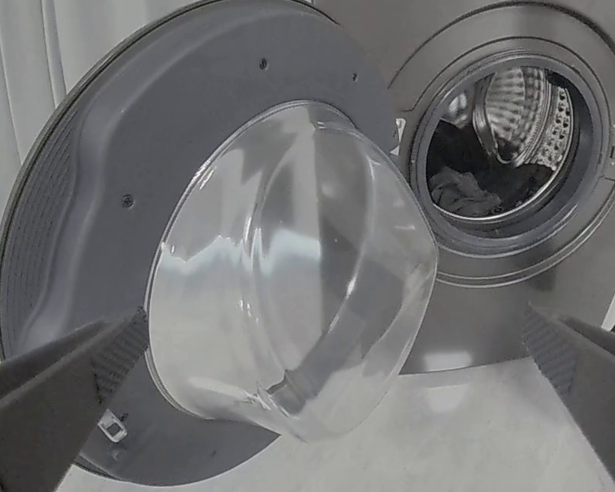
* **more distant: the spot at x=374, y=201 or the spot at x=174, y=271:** The spot at x=374, y=201.
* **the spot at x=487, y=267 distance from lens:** 66.4 cm.
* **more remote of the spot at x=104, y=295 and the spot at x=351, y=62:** The spot at x=351, y=62.
